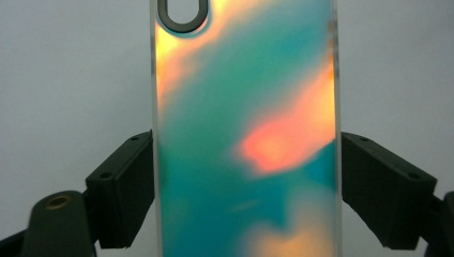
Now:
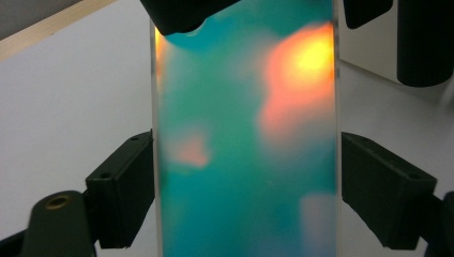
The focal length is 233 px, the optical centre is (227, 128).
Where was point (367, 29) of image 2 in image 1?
out of view
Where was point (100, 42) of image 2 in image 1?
out of view
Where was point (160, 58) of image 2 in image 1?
moved
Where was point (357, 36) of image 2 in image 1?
out of view
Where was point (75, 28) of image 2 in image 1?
out of view
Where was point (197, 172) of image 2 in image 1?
moved
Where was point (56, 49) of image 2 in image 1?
out of view
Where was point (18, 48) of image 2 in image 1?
out of view
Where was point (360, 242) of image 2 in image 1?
out of view
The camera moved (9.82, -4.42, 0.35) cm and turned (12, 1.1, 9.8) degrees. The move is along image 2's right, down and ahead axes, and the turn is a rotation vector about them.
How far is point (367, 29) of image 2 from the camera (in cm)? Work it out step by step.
Same point in image 1: out of view, so can't triangulate
Depth by eye ≈ 20.2 cm
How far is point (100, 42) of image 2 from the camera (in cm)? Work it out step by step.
Same point in image 1: out of view, so can't triangulate
Depth by eye ≈ 29.8 cm
